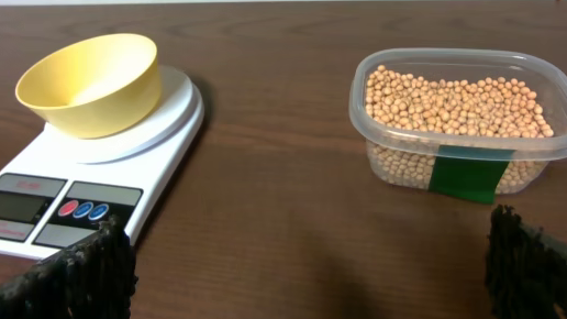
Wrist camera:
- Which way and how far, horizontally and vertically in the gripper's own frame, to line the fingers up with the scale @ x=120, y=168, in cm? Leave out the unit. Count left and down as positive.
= 15.7, 8.7
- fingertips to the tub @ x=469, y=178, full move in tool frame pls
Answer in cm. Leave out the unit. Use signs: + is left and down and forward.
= -11.9, 6.9, 14.7
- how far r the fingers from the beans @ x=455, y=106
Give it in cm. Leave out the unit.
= 22.3
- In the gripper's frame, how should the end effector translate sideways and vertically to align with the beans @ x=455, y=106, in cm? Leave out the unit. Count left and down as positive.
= -11.7, 2.9
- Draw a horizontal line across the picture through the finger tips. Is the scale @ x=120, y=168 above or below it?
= above
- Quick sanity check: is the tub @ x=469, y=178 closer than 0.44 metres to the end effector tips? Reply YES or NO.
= YES
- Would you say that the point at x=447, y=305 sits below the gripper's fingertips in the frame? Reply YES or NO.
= YES
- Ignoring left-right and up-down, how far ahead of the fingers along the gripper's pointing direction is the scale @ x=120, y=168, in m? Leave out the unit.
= 0.186
